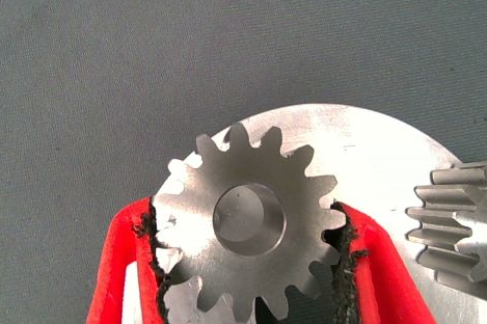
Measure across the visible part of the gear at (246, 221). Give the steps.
True size ≈ 3.9 cm
Edge pixels: (160, 230), (341, 213)
Apparent size = √((341 − 160)² + (230 − 213)²) = 182 px
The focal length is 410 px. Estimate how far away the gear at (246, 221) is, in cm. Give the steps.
Distance from the camera = focal length × true size ÷ apparent size = 410 × 3.9 ÷ 182 = 8.8 cm
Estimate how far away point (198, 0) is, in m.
0.153
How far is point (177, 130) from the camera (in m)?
0.145
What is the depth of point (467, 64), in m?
0.155
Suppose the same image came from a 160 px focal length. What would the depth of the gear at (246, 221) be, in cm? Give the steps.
Distance from the camera = focal length × true size ÷ apparent size = 160 × 3.9 ÷ 182 = 3.4 cm
